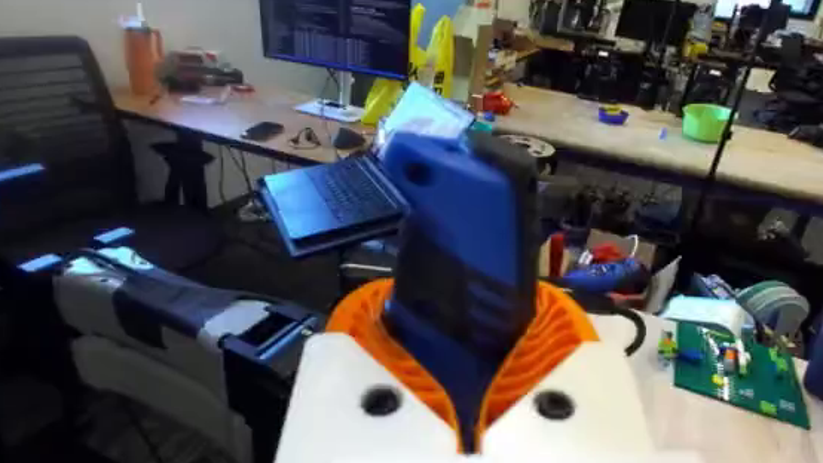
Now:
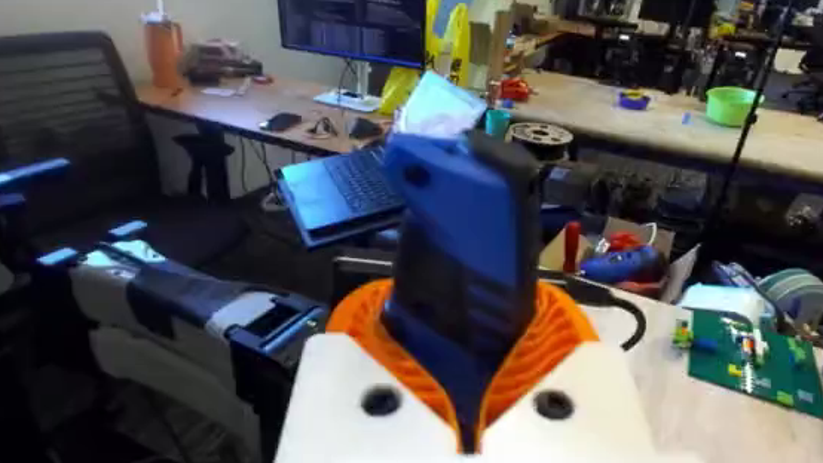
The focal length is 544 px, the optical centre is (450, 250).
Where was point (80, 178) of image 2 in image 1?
[53, 185]
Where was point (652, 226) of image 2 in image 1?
[634, 238]
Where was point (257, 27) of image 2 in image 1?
[239, 36]
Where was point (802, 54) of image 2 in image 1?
[772, 73]
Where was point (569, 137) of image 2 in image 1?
[551, 150]
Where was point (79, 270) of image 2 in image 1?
[63, 277]
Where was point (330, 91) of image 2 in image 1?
[312, 101]
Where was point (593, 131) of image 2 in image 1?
[573, 144]
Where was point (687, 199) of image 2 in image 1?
[663, 213]
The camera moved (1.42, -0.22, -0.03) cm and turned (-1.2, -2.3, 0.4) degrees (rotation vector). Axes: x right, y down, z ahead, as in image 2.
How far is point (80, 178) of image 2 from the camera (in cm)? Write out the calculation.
Match in image 1: (53, 185)
Lens distortion: small
With the camera's turn undone = (53, 185) rotated by (1.2, 2.3, -0.4) degrees = (84, 178)
Disparity in x = 84 - 80 = 4 px, too small to triangulate
Depth by eye: about 178.7 cm
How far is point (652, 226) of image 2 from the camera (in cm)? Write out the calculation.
Match in image 1: (634, 238)
Lens distortion: small
With the camera's turn undone = (634, 238) rotated by (1.2, 2.3, -0.4) degrees = (659, 225)
Disparity in x = 659 - 652 = 7 px, too small to triangulate
Depth by eye: about 119.4 cm
